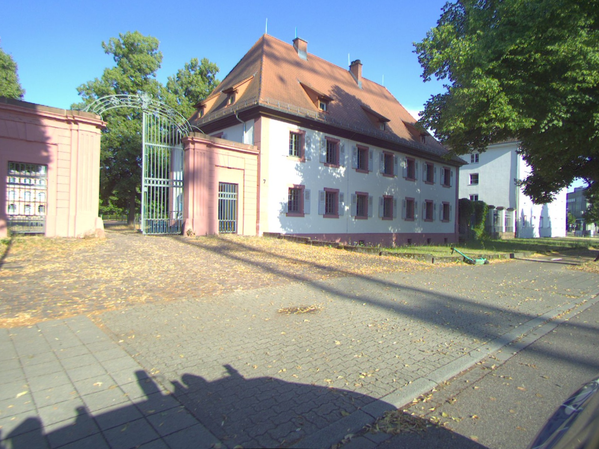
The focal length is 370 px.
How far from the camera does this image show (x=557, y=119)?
14.5 m

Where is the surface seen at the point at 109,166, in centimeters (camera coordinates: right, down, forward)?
(-1709, -501, 3233)

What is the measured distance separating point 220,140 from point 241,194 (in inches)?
105

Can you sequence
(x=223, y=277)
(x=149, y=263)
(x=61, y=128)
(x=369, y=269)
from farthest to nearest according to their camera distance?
(x=61, y=128)
(x=369, y=269)
(x=149, y=263)
(x=223, y=277)

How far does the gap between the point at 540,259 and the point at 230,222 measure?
1500 centimetres

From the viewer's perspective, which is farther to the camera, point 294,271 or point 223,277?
point 294,271

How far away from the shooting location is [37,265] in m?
7.99

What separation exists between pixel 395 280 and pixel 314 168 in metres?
13.4

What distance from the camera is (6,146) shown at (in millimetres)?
11658

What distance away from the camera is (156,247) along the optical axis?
1162cm

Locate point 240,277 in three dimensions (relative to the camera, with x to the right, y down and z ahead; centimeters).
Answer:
(-126, 110, 790)

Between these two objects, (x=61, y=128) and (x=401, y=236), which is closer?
(x=61, y=128)

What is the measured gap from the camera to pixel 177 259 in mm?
9977

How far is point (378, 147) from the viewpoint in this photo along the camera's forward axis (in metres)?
26.0

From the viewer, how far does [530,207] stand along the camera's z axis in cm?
4941

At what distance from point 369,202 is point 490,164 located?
3217 cm

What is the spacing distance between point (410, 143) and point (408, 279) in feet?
66.4

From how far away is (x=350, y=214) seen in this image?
78.4ft

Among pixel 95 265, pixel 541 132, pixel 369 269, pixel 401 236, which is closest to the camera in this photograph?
pixel 95 265

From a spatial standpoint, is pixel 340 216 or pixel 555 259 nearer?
pixel 555 259

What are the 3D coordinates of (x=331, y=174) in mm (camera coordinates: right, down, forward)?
(1922, -2914, 22523)

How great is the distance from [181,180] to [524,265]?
14007 millimetres

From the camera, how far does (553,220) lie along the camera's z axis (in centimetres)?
5722
